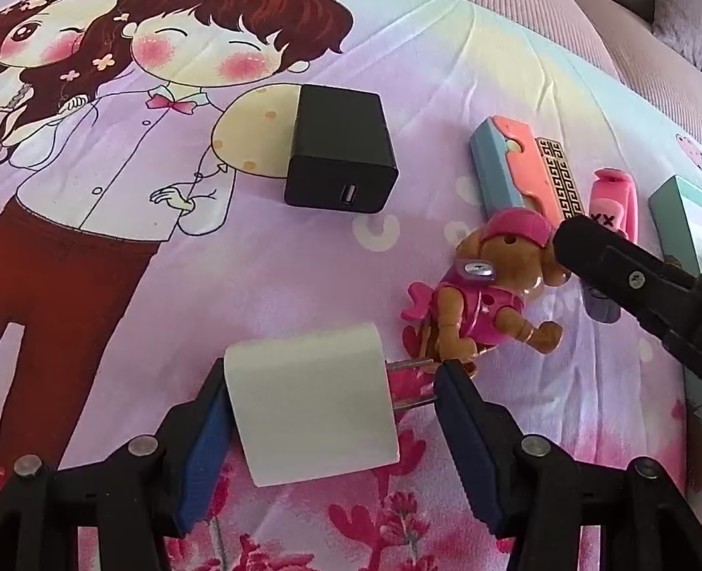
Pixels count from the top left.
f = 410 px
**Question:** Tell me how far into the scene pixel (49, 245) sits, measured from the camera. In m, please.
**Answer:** Roughly 0.129 m.

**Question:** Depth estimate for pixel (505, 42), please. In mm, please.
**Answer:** Roughly 276 mm.

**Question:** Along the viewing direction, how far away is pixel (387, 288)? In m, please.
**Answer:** Roughly 0.160 m.

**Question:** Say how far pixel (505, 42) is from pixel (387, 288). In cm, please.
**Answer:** Roughly 25.8 cm.

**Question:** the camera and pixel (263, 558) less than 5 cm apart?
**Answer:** Nope.

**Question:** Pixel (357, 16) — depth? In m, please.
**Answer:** Roughly 0.236 m.

